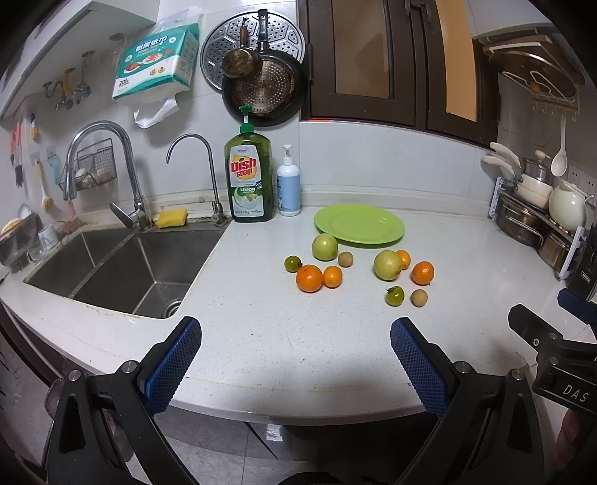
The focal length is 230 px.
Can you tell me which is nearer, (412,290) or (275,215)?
(412,290)

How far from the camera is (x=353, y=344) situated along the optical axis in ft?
0.870

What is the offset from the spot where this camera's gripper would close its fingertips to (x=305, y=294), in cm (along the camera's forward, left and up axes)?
(21.8, -1.5, -2.9)

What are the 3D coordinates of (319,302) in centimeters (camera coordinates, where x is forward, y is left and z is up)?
(33.2, -3.5, -7.2)

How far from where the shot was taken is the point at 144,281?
24.94 inches

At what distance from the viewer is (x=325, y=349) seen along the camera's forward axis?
0.262 meters

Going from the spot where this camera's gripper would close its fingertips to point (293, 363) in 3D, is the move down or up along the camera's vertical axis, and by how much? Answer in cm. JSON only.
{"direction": "down", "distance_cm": 9.3}

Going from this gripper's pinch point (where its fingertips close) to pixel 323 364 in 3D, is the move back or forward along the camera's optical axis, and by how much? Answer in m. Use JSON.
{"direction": "forward", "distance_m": 0.111}

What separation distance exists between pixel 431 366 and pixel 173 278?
77.2cm

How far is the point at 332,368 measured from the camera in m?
0.237

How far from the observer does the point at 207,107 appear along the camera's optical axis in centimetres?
52.3

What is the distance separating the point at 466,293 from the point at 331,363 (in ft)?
0.934

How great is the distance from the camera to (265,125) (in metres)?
0.550

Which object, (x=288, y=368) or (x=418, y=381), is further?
(x=288, y=368)

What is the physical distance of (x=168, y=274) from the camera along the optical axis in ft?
2.232

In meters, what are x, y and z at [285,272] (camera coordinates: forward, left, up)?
(0.398, 0.018, -0.033)

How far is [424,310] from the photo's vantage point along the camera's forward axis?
0.303 metres

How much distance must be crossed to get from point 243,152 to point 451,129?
2.252 feet

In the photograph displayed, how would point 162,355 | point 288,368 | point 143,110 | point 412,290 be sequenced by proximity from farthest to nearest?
point 143,110 → point 412,290 → point 288,368 → point 162,355

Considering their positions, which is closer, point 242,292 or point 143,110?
point 242,292

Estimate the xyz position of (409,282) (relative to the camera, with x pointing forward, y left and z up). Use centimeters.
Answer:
(36.2, -19.8, -5.0)

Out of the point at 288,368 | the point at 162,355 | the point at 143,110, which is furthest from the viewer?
the point at 143,110

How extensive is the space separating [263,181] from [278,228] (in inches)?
4.70

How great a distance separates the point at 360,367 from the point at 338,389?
39 millimetres

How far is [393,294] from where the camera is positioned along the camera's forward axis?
309 millimetres

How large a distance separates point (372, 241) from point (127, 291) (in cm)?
68.3

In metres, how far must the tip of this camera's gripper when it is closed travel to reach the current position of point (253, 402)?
0.146
